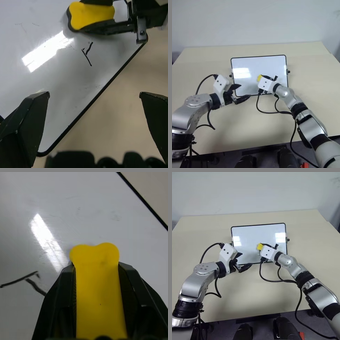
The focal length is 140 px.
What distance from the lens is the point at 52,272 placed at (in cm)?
10.8

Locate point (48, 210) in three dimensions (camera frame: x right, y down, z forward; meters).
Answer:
(-0.032, -0.042, 0.124)

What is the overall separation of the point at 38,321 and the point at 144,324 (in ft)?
0.158

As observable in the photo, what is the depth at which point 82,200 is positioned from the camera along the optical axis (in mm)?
133

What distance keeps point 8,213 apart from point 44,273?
0.061 m

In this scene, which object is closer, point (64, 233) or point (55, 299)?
point (55, 299)

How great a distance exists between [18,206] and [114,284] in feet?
0.341

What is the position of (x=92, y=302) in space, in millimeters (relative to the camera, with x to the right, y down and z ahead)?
(5, 27, 82)

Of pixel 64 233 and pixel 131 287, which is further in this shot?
pixel 64 233

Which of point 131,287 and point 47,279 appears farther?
point 47,279

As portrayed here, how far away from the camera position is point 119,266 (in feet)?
0.299

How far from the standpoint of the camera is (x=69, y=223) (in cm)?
12.5

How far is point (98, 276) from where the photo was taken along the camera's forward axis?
90mm

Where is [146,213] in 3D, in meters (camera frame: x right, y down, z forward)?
(0.061, -0.042, 0.135)

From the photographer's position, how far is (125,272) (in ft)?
0.263

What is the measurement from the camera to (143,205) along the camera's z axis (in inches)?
5.42

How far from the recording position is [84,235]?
0.403 feet

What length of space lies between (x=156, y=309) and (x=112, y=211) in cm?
9.8

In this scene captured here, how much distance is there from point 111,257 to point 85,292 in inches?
1.19

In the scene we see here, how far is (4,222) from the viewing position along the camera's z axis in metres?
0.113

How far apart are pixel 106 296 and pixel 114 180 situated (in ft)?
0.392
